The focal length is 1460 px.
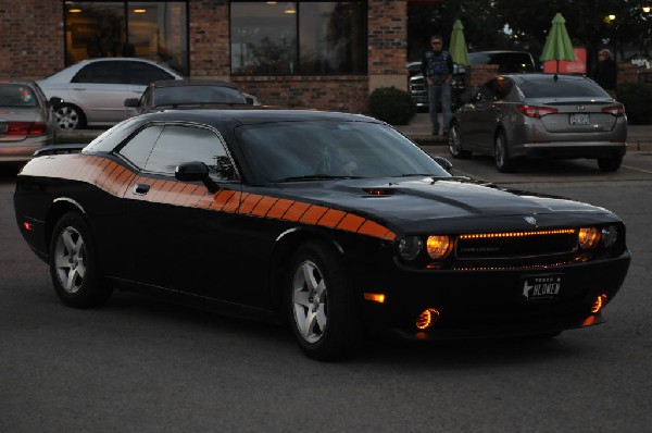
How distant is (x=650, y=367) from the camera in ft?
24.9

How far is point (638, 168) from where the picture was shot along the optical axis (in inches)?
896

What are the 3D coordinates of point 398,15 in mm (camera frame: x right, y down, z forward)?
(1610, -4466, 32562)

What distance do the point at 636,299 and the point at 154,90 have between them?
41.4 feet

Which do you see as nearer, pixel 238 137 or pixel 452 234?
pixel 452 234

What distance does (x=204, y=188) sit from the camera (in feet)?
28.4

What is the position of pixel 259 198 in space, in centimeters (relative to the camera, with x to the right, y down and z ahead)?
(-38, -10, 823)

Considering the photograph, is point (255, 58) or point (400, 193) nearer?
point (400, 193)

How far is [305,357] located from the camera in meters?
7.82

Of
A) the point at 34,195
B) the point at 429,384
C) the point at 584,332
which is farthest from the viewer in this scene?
the point at 34,195

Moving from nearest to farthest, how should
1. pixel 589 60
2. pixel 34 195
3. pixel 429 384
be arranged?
1. pixel 429 384
2. pixel 34 195
3. pixel 589 60

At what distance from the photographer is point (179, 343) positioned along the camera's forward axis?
835 cm

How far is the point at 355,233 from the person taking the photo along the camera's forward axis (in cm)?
745

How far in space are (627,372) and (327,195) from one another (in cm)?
186

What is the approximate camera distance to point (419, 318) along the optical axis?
291 inches

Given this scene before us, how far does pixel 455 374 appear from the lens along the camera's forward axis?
24.1 feet

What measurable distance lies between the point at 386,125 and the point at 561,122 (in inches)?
469

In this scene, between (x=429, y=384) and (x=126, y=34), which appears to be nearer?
(x=429, y=384)

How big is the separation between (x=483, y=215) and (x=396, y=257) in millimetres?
540

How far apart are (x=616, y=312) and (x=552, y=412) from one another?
9.92 feet

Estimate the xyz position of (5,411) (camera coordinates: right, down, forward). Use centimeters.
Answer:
(-144, 88, 657)

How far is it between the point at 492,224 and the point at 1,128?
13.8 meters

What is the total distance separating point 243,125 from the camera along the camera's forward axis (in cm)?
884
